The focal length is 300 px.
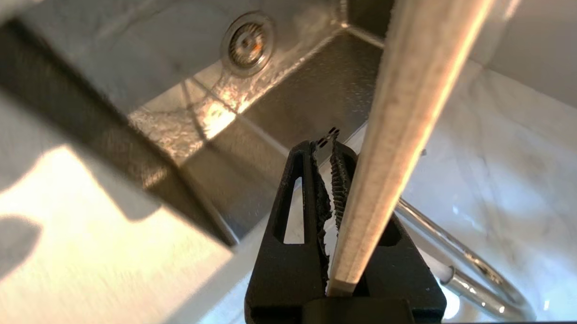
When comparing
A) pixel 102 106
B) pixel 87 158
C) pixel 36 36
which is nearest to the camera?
pixel 87 158

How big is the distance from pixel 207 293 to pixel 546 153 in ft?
2.15

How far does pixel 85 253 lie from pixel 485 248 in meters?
0.56

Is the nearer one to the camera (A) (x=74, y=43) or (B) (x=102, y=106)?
(A) (x=74, y=43)

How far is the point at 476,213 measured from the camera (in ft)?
1.74

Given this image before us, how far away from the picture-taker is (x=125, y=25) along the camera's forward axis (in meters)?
0.38

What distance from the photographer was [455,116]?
63.7 cm

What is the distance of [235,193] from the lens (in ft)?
1.72

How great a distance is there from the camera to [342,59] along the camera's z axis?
62.6 cm

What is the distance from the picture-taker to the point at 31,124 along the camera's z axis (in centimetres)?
17.6

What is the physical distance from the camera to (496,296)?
30.3 centimetres

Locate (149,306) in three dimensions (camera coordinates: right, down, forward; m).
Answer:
(-0.172, 0.179, 0.374)

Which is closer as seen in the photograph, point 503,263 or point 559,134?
point 503,263

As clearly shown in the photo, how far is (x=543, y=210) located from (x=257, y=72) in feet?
1.85

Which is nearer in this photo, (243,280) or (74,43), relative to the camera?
(74,43)

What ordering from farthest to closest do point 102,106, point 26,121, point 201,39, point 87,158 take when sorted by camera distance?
1. point 201,39
2. point 102,106
3. point 87,158
4. point 26,121

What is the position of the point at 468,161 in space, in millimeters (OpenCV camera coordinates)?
(350, -1, 581)

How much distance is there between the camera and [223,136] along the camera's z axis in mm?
583

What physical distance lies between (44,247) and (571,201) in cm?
72.8

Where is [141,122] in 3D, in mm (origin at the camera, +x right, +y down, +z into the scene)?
(-226, -61, 468)

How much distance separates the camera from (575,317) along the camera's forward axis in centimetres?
43.1

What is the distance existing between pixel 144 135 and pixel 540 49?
2.445 ft

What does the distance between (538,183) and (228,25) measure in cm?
60.5
